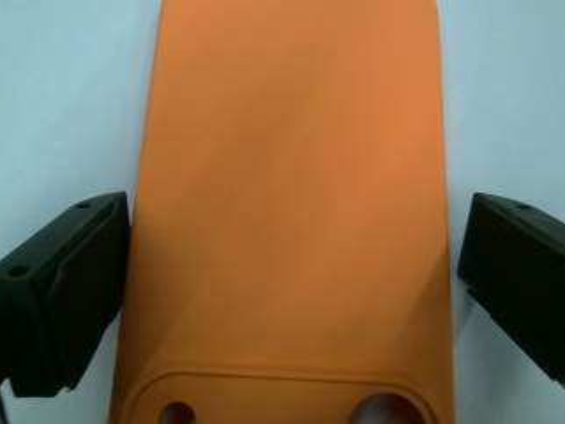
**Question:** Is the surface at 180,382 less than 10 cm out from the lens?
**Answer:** Yes.

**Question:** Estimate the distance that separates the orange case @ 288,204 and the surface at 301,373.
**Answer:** Approximately 3.6 cm.

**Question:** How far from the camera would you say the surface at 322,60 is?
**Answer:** Approximately 9.5 cm.

